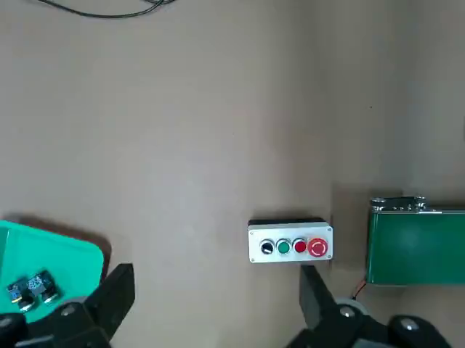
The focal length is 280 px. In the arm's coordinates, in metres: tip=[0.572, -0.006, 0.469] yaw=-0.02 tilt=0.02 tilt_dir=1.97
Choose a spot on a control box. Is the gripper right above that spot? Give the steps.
Control box: pixel (275, 242)
Going straight down, the gripper lands at: (235, 177)
Offset right in the image ≈ 0.083 m
Offset up in the image ≈ -0.126 m
Image right, in the arm's axes = (cos(yaw), sin(yaw)) = (cos(-0.02), sin(-0.02)) = (1.000, -0.020)
Image up, in the arm's axes = (-sin(yaw), cos(yaw)) = (0.020, 1.000)
Move = offset right × image right + offset up × image up = 0.083 × (1.000, -0.020) + (-0.126) × (0.020, 1.000) = (0.080, -0.128) m
New position = tip + move = (0.572, -0.006) + (0.080, -0.128) = (0.652, -0.134) m
Distance to move = √(0.080² + (-0.128)²) = 0.151 m
Lined up (within 0.02 m)? 0.151 ≥ 0.02, so no
